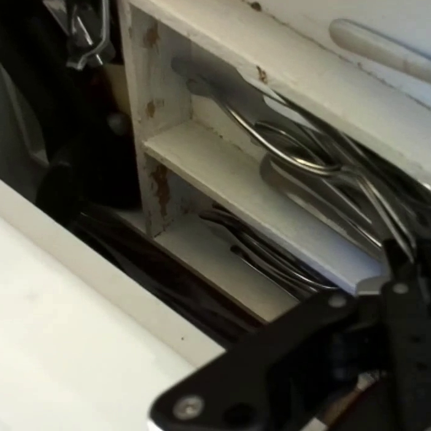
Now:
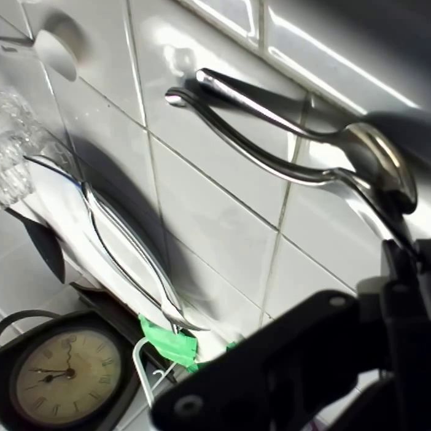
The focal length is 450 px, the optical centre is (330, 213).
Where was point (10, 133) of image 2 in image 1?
out of view
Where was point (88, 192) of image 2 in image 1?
out of view
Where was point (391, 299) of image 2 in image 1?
on the gripper
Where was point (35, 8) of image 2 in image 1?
out of view
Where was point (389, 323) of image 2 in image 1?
on the gripper
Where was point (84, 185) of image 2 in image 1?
out of view
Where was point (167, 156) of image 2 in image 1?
out of view
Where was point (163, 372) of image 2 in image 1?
out of view
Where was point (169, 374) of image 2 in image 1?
out of view
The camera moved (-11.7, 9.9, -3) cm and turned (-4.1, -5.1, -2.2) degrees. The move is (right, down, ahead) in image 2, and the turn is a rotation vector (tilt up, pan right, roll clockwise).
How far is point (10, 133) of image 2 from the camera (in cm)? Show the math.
In image 1: out of view, so can't triangulate
Estimated depth: about 40.1 cm
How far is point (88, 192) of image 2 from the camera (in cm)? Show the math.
In image 1: out of view, so can't triangulate
Estimated depth: about 35.0 cm
